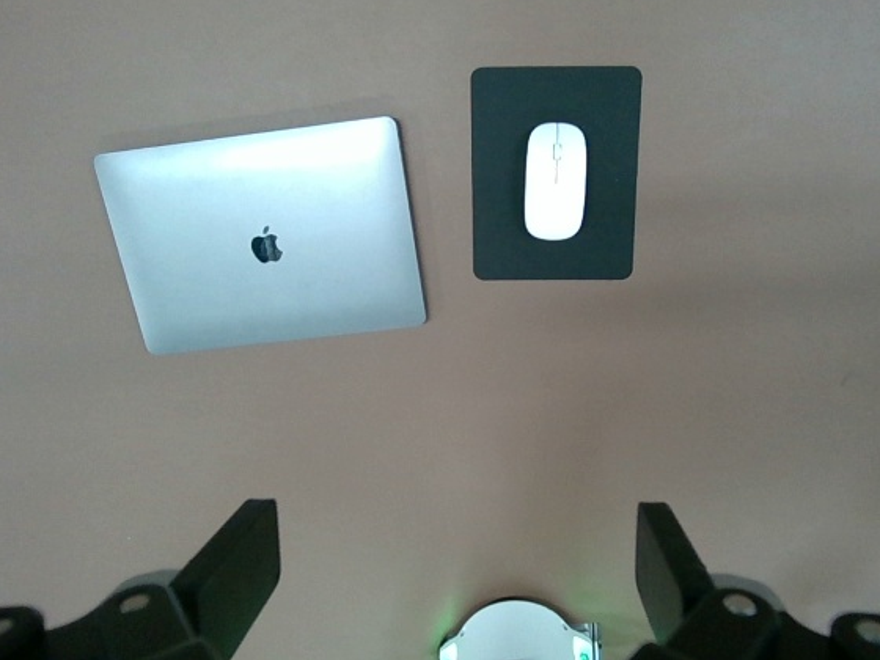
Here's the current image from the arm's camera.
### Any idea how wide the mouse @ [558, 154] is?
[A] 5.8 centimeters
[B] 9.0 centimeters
[A]

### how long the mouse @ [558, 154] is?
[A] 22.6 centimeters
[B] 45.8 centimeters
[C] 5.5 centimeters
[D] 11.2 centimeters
[D]

